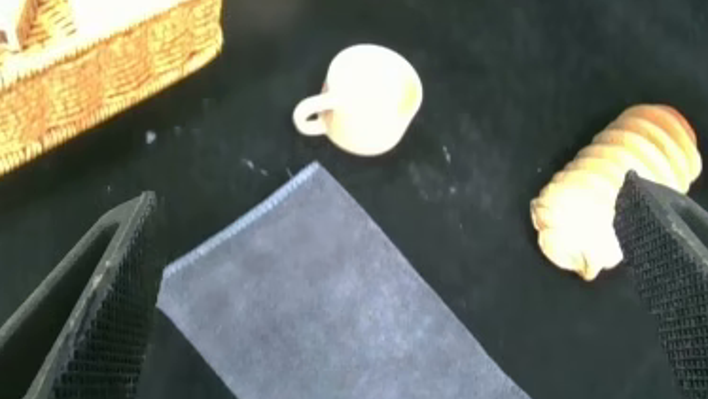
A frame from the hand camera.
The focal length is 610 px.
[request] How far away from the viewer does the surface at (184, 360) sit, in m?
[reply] 0.283
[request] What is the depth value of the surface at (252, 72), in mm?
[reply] 372
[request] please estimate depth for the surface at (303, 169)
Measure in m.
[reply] 0.340
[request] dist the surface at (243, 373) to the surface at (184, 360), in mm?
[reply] 29
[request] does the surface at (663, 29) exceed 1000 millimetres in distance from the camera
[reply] Nope
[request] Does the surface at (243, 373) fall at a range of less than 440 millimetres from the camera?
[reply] Yep
